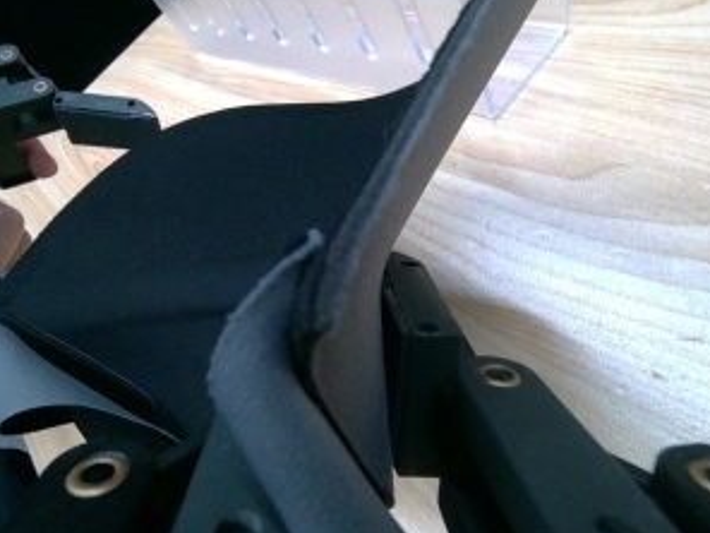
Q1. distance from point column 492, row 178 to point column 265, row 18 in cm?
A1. Approx. 18.6 centimetres

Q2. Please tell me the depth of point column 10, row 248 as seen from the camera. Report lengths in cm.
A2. Approx. 22.0 centimetres

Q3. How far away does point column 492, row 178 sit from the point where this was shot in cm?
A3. Approx. 23.9 centimetres

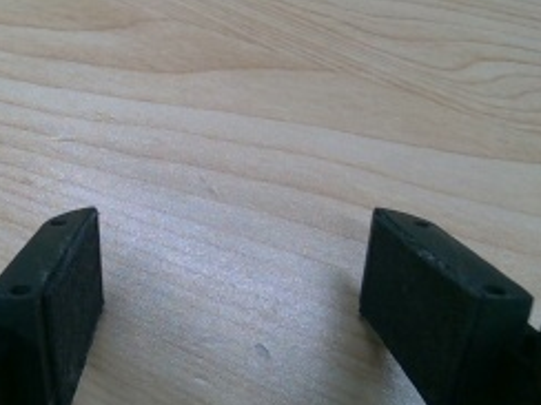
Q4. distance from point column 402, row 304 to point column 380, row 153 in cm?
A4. Approx. 6.1 centimetres

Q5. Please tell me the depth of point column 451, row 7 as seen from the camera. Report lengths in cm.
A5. Approx. 17.3 centimetres

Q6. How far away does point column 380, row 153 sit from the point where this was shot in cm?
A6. Approx. 13.7 centimetres

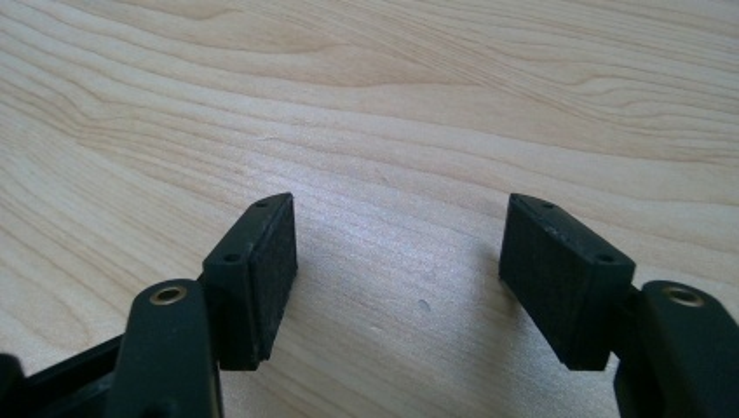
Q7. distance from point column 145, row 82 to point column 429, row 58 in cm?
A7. Approx. 11.2 centimetres

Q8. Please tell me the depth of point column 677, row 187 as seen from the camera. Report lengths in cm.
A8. Approx. 12.3 centimetres

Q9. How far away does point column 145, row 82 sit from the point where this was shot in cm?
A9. Approx. 14.6 centimetres

